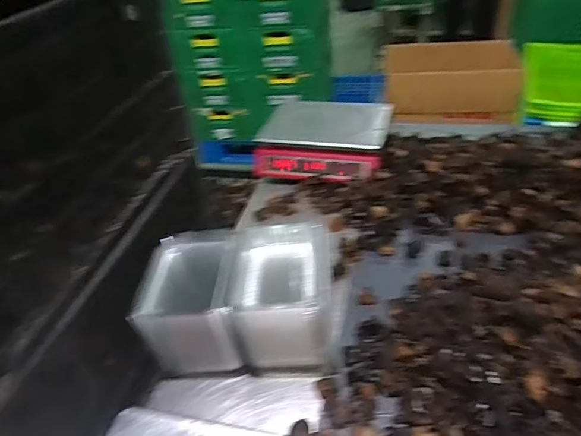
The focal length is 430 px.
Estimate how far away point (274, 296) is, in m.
0.60
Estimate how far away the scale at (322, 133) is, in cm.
106.2
